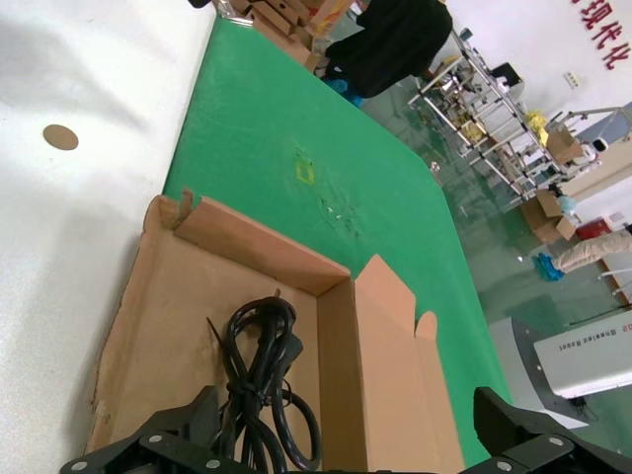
[request] I'm trying to figure out how much farther back the surface at [431, 125] is than the surface at [44, 319]. Any idea? Report lengths in centimeters. Format: JSON
[reply] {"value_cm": 427.1}
[request] depth from camera for the surface at [207, 276]
Report lengths in centimeters. Format: JSON
[reply] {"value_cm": 34.3}
[request] how far away is the surface at [410, 226] from the surface at [207, 276]
Report lengths in centimeters. Format: JSON
[reply] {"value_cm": 43.9}
[request] What's the camera's distance to the surface at [579, 26]? Report lengths in centimeters. Format: JSON
[reply] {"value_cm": 434.5}
[request] Where along the depth axis is the surface at [470, 156], counting from the camera? Report lengths in centimeters. Format: JSON
[reply] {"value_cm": 484.4}
[request] Which is more close to camera, the surface at [410, 226] or the surface at [19, 370]? Format: JSON
[reply] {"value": "surface at [19, 370]"}
